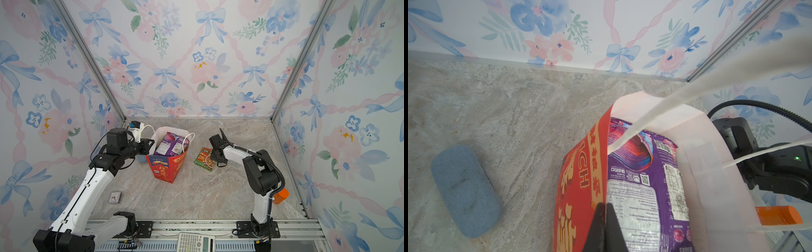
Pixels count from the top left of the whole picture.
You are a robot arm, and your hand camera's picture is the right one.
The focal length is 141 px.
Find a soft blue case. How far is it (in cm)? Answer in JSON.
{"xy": [465, 190], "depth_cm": 24.0}
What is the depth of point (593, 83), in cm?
51.5
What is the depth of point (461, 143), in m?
0.30
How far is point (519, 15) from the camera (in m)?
0.36
